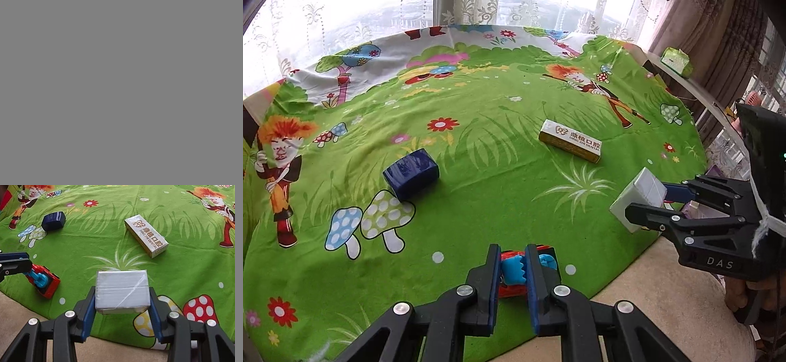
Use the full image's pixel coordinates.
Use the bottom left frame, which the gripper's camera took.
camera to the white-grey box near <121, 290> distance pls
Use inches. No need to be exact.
~4 inches.

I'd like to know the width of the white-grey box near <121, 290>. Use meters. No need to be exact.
~0.04 meters.

